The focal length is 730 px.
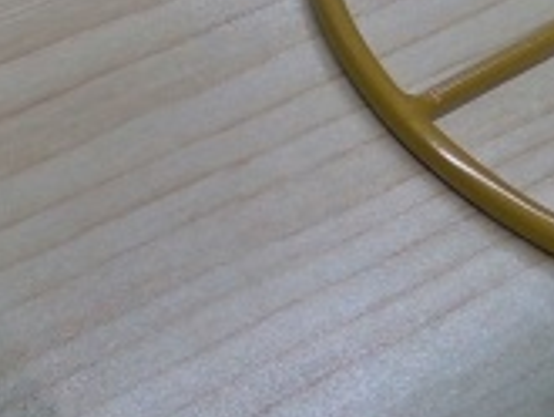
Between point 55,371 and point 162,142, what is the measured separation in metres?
0.05

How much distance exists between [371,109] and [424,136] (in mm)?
14

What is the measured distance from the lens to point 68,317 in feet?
0.44

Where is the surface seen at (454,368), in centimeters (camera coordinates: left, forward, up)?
(-3.3, 14.0, -3.0)

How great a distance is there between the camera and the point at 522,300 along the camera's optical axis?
0.486 ft

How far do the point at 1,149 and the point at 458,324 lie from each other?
3.89 inches

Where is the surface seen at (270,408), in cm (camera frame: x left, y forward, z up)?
(0.1, 13.2, -3.7)

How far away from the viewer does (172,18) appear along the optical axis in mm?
170

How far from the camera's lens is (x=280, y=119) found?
0.528 feet

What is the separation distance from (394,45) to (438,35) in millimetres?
11

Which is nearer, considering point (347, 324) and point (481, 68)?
point (347, 324)

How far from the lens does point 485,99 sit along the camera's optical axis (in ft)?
0.56

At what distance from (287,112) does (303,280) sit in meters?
0.04

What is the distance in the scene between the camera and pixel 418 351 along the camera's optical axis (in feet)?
0.46

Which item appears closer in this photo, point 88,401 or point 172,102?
point 88,401

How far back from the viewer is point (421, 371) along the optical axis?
0.454 ft

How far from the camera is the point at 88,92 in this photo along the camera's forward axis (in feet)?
0.52

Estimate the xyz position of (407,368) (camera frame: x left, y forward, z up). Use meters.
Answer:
(-0.024, 0.139, -0.030)

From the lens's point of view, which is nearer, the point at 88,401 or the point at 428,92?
the point at 88,401

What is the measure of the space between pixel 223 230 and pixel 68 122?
4.1cm

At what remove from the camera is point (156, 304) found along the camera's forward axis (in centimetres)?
13.8
